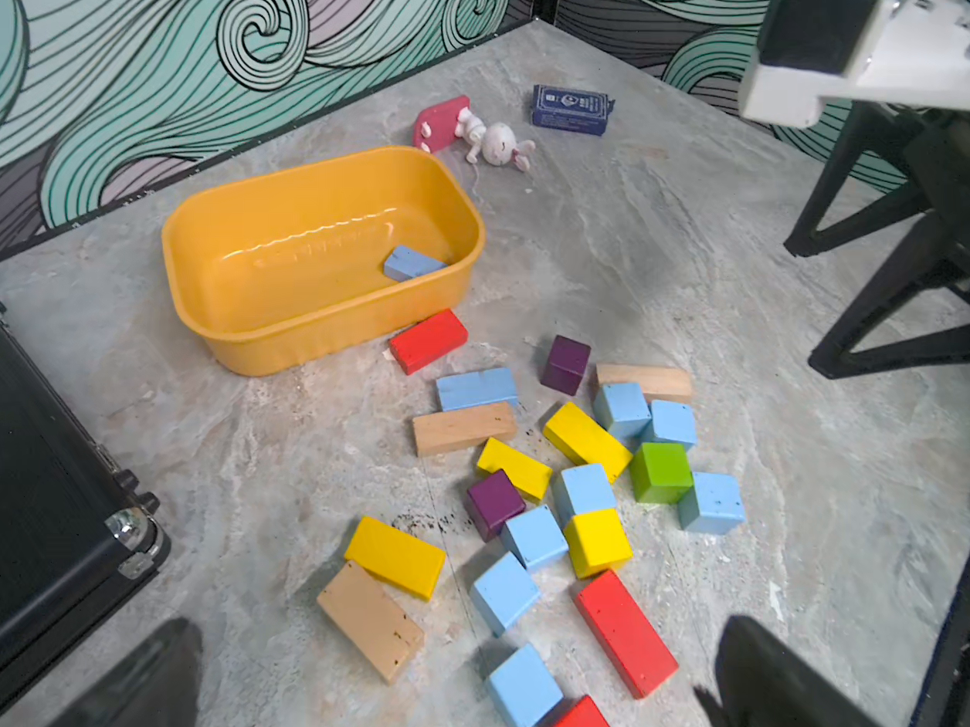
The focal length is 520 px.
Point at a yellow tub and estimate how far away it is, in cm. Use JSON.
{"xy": [278, 245], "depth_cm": 49.3}
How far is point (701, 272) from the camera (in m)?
0.51
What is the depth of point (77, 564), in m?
0.27
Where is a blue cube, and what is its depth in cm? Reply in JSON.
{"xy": [525, 691], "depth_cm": 27.8}
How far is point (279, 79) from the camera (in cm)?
61.4
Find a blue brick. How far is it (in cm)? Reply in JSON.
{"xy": [530, 534], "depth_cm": 32.6}
